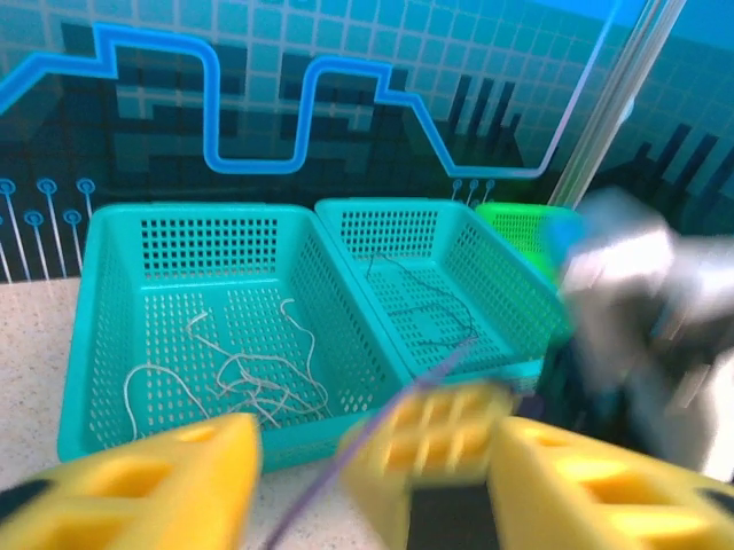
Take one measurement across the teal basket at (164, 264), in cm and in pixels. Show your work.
Real size ~ 26.8 cm
Edges: (74, 328), (391, 344)
Apparent size = sqrt((391 - 74)**2 + (344 - 328)**2) = 317 px
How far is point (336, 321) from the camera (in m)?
0.49
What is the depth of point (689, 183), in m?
0.69
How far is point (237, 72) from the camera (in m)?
0.50
